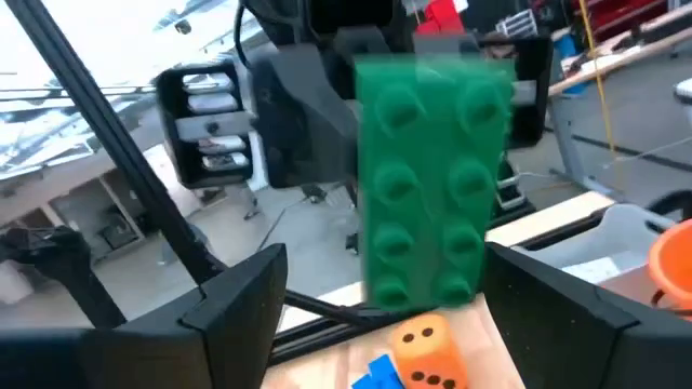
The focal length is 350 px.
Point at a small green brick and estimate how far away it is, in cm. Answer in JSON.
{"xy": [436, 101], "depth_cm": 8.2}
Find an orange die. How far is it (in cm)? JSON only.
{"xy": [430, 367], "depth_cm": 44.0}
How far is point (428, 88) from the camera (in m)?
0.081
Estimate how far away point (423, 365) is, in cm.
44.1
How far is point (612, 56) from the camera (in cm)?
188.5
